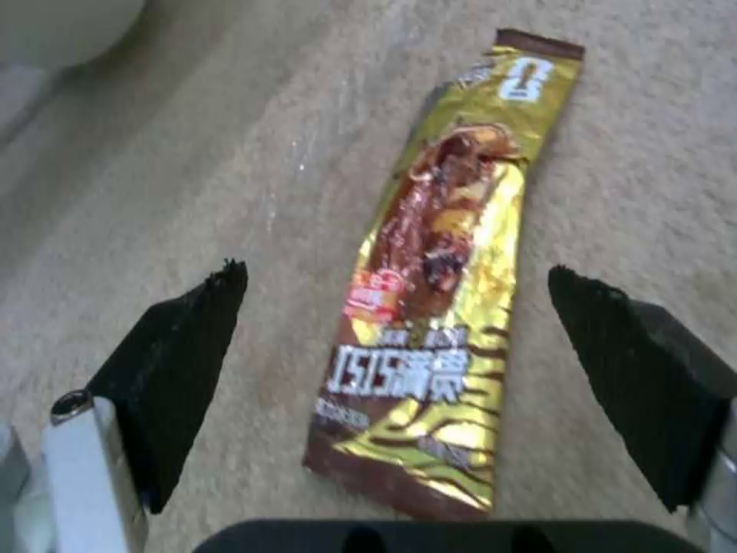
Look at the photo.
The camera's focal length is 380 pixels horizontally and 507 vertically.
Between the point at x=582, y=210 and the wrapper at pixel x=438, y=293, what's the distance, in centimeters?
6.9 cm

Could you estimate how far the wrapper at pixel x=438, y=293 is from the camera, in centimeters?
15.9 cm

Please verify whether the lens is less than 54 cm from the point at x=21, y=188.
yes

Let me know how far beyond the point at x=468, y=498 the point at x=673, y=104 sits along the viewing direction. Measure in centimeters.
3.9 cm

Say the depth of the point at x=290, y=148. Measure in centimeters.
23.7 cm

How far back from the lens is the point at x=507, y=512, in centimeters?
12.9 cm

